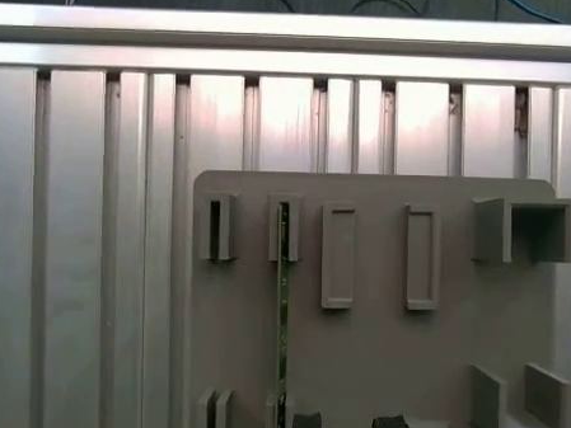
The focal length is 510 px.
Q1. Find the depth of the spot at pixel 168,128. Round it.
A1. approx. 12 in

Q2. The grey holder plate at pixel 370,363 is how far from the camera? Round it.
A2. approx. 11 in

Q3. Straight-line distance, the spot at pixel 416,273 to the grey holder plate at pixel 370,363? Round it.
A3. approx. 2 in

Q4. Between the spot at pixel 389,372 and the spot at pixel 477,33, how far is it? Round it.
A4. approx. 8 in

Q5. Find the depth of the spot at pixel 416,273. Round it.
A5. approx. 11 in

